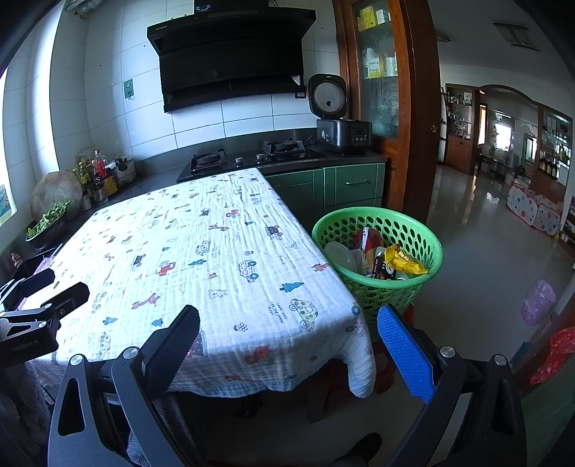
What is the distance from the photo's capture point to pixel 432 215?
2.057 meters

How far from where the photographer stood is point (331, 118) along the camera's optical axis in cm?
118.9

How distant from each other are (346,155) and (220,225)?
885 mm

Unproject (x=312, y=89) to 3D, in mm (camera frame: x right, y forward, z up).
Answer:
(153, 1077, 920)

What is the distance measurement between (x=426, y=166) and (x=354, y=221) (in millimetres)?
903

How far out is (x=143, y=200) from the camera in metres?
0.712

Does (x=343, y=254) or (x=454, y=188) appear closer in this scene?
(x=343, y=254)

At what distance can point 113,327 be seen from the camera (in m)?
0.234

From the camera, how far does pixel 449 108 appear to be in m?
3.378

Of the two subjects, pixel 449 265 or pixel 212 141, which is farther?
pixel 449 265

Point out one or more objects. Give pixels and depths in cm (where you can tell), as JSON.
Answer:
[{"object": "yellow wrapper", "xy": [404, 260], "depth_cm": 33.0}, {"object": "red bag", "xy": [553, 355]}, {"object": "pink bag", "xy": [539, 301]}, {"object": "red packet", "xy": [368, 236], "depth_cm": 47.9}, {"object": "gas stove", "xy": [251, 158], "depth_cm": 112.5}, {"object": "clear plastic lid", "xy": [340, 255]}]

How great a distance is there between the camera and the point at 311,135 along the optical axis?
1.415m

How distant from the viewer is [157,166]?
3.974 feet

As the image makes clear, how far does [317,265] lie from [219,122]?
51.03 inches

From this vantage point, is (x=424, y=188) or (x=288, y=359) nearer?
(x=288, y=359)

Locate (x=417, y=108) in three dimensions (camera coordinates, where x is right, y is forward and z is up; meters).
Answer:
(0.666, 0.827, 0.695)

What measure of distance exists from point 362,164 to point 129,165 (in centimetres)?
133.7

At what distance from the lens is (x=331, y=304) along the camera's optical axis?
0.263 m
